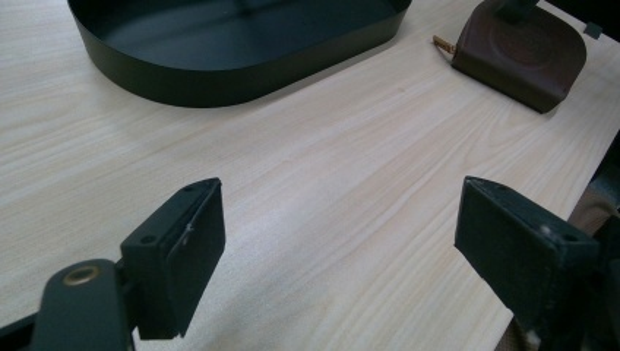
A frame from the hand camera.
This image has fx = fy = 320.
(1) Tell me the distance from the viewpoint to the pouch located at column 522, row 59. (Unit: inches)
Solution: 11.0 in
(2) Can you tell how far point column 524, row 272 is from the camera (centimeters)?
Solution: 7.0 cm
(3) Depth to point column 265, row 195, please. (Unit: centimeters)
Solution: 17.4 cm
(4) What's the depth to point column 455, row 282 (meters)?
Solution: 0.168 m
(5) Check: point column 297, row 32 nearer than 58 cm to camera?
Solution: yes
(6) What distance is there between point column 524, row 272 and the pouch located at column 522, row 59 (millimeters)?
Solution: 283 mm
